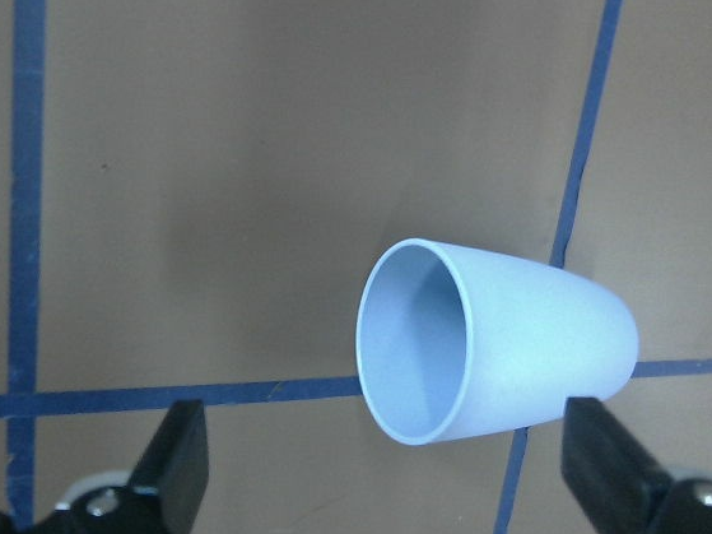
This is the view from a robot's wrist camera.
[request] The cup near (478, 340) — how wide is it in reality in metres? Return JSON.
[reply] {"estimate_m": 0.067}
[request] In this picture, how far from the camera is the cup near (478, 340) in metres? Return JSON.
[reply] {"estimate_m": 0.201}
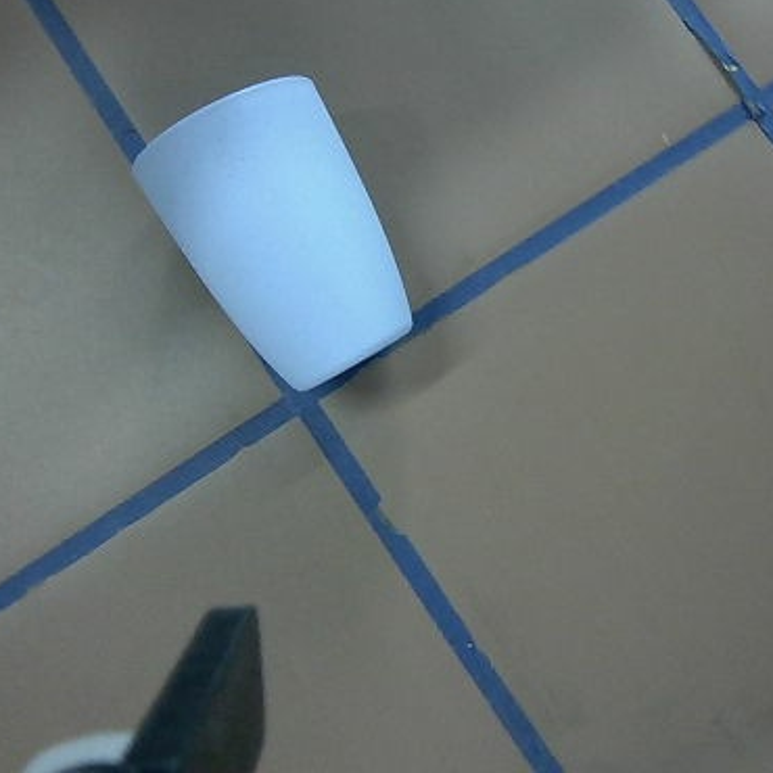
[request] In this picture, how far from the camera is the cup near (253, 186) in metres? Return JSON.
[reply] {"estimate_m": 0.348}
